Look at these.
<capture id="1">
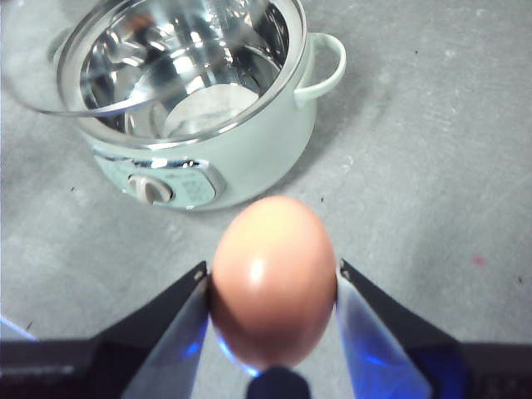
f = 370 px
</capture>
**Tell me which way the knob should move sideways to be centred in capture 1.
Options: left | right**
right

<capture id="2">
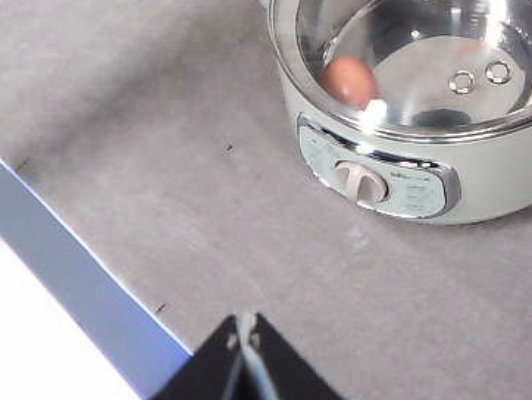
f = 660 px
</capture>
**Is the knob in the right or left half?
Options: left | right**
right

